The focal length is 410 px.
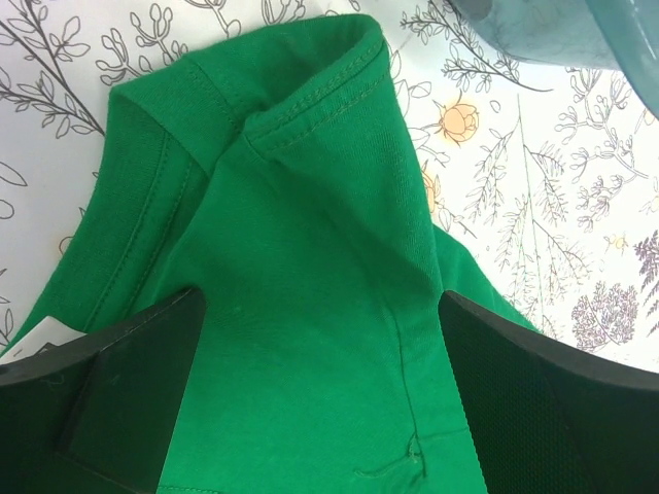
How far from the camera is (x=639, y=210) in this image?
240 millimetres

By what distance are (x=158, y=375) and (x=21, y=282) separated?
0.061m

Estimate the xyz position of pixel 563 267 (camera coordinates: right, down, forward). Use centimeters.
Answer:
(13.8, 0.9, 22.8)

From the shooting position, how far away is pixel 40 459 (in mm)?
67

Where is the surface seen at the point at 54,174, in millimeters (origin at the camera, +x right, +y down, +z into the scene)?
(-84, -24, 126)

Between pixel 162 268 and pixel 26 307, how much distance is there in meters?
0.046

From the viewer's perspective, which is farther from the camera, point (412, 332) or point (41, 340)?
point (412, 332)

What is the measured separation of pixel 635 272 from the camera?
256 millimetres

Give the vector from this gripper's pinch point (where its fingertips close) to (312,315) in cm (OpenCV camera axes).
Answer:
(-0.2, 1.0, 2.3)

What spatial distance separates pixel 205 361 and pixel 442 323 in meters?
0.093

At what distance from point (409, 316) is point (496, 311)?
0.175 ft

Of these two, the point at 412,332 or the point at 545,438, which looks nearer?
the point at 545,438

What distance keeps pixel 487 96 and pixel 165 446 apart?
0.601ft

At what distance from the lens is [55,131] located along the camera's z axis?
0.123 metres

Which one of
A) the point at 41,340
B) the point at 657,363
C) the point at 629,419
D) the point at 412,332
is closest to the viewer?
the point at 629,419

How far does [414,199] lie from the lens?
152 mm

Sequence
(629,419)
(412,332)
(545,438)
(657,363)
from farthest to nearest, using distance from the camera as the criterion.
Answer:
(657,363)
(412,332)
(545,438)
(629,419)

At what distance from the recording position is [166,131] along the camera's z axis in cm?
12.5

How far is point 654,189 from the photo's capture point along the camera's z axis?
239 mm

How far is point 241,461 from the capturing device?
184mm

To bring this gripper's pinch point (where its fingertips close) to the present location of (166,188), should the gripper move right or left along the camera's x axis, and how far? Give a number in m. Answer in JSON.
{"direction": "left", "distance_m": 0.049}

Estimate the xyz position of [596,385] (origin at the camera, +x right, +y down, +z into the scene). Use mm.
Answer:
(45, 22, 65)

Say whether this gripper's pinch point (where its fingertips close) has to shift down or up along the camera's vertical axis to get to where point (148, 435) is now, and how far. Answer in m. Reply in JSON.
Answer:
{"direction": "down", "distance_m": 0.032}

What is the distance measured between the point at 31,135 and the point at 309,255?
0.327 ft

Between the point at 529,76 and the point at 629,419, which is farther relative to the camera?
the point at 529,76

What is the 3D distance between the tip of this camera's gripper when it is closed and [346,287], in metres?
0.027

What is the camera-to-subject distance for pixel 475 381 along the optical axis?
0.376ft
